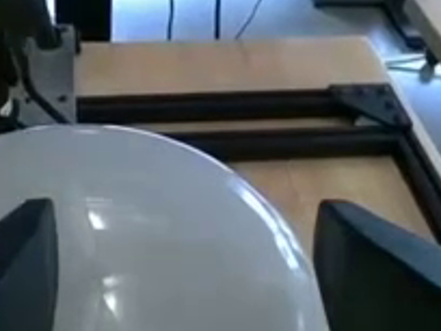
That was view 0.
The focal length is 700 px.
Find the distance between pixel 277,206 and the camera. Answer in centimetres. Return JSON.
{"answer_cm": 55.8}
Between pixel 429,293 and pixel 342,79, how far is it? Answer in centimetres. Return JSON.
{"answer_cm": 61.1}
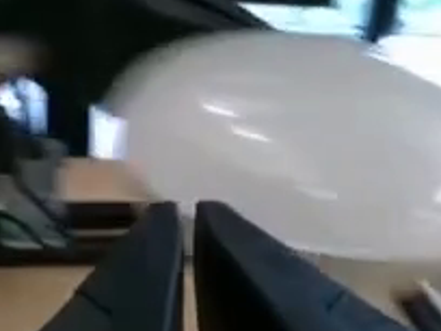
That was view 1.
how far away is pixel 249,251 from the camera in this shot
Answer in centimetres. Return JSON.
{"answer_cm": 8.8}
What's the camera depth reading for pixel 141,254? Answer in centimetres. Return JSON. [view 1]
{"answer_cm": 8.5}
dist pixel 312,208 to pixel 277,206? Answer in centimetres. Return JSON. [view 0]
{"answer_cm": 2.7}
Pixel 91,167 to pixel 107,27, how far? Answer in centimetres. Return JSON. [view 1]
{"answer_cm": 52.3}
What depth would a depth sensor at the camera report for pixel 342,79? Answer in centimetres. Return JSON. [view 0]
{"answer_cm": 67.6}
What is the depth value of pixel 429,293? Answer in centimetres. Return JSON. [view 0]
{"answer_cm": 7.9}
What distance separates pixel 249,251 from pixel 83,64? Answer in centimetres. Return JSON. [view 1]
{"answer_cm": 15.9}
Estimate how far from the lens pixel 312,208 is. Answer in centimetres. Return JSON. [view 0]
{"answer_cm": 56.1}
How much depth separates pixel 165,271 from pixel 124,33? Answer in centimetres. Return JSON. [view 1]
{"answer_cm": 15.1}
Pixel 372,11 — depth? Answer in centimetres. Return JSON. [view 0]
{"answer_cm": 214.5}
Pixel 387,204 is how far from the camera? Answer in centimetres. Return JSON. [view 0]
{"answer_cm": 57.5}
